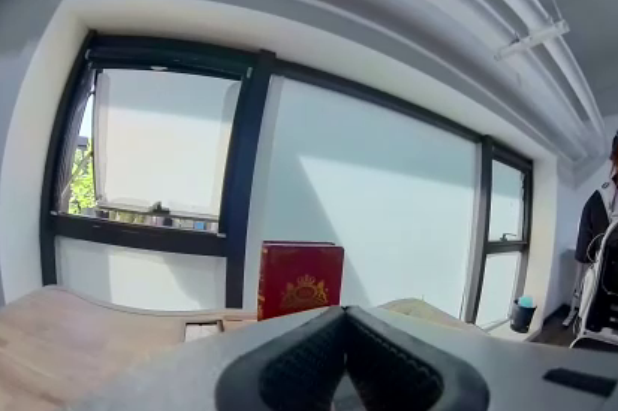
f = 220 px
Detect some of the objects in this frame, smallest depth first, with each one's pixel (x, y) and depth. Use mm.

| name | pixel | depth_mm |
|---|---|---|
| dark red box | [295, 277] | 431 |
| black trash bin | [521, 314] | 1599 |

